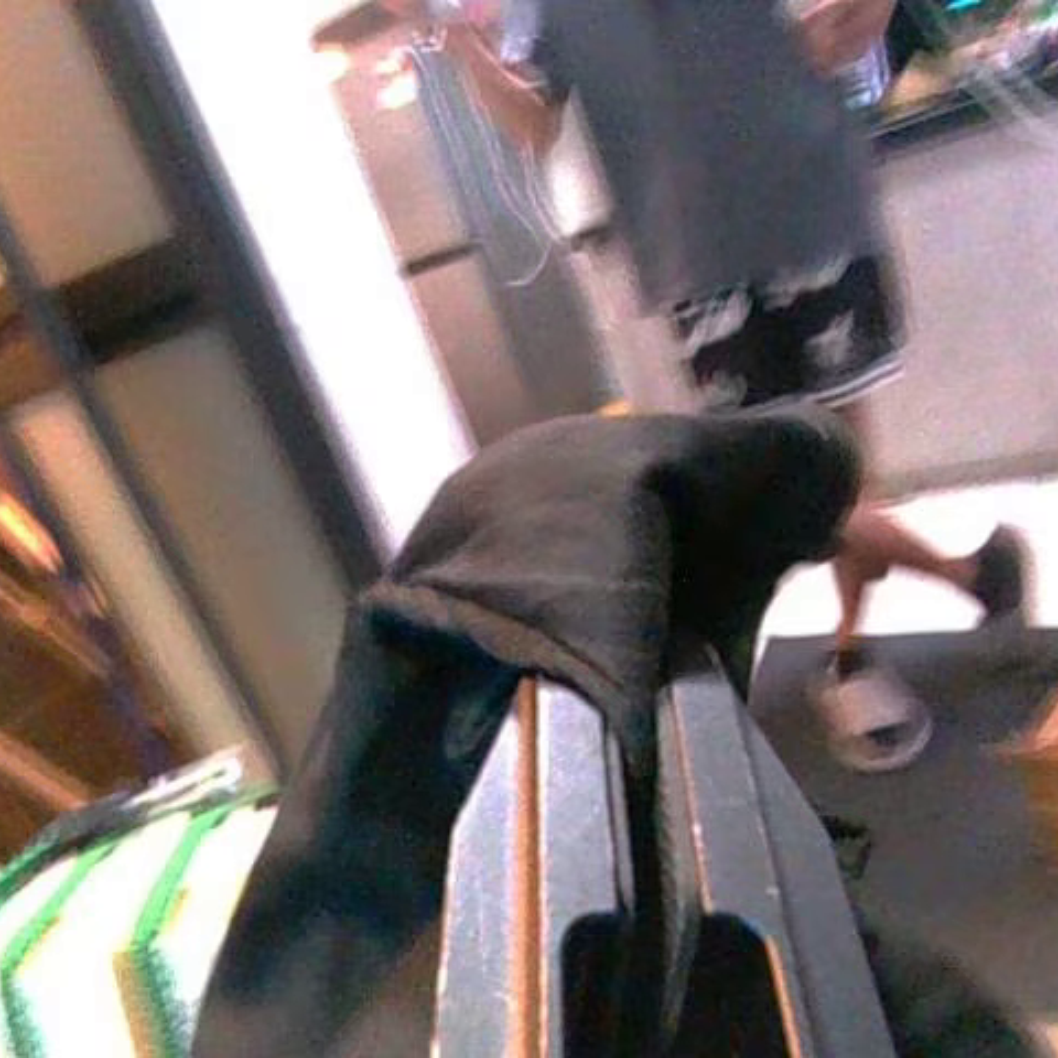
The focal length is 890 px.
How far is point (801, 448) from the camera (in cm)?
11.1
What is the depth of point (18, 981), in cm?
26.4
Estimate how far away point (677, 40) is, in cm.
92.2
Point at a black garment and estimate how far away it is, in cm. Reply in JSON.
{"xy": [594, 541], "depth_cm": 9.8}
